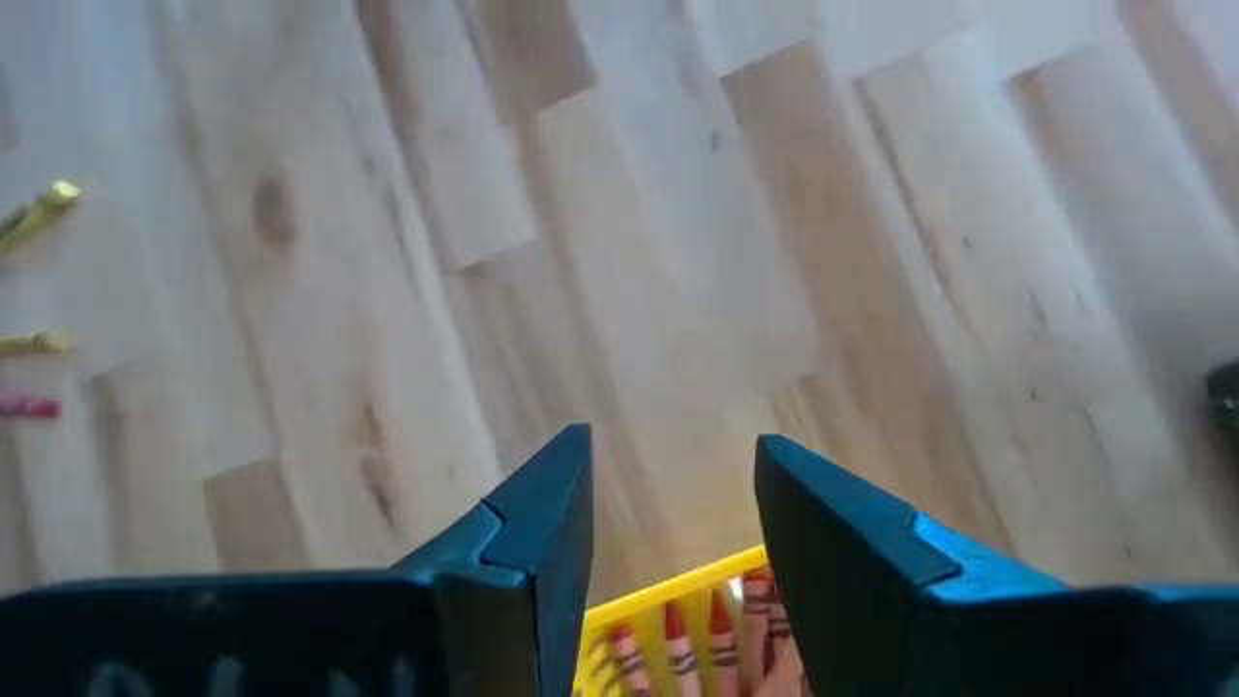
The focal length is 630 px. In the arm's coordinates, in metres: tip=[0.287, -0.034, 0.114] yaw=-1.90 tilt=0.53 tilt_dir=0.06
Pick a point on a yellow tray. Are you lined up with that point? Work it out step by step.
Yellow tray: pixel (686, 589)
Spot straight below the gripper: (733, 441)
Offset right in the picture ~ -0.016 m
Offset up in the picture ~ -0.050 m
Picture right, in the arm's axes = (cos(yaw), sin(yaw)) = (cos(-1.90), sin(-1.90)) = (-0.323, -0.946)
Picture up, in the arm's axes = (-sin(yaw), cos(yaw)) = (0.946, -0.323)
Move = offset right * picture right + offset up * picture up = -0.016 * (-0.323, -0.946) + (-0.050) * (0.946, -0.323) = (-0.042, 0.031) m
New position = tip + move = (0.287, -0.034) + (-0.042, 0.031) = (0.245, -0.003) m
Distance to move = sqrt((-0.042)**2 + 0.031**2) = 0.052 m
Lined up (within 0.02 m)? 0.052 >= 0.02, so no
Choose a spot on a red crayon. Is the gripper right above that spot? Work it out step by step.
Red crayon: pixel (725, 655)
Spot straight below the gripper: (733, 441)
Offset right in the picture ~ -0.004 m
Offset up in the picture ~ -0.073 m
Picture right, in the arm's axes = (cos(yaw), sin(yaw)) = (cos(-1.90), sin(-1.90)) = (-0.323, -0.946)
Picture up, in the arm's axes = (-sin(yaw), cos(yaw)) = (0.946, -0.323)
Move = offset right * picture right + offset up * picture up = -0.004 * (-0.323, -0.946) + (-0.073) * (0.946, -0.323) = (-0.068, 0.027) m
New position = tip + move = (0.287, -0.034) + (-0.068, 0.027) = (0.219, -0.007) m
Distance to move = sqrt((-0.068)**2 + 0.027**2) = 0.073 m
Lined up (within 0.02 m)? 0.073 >= 0.02, so no
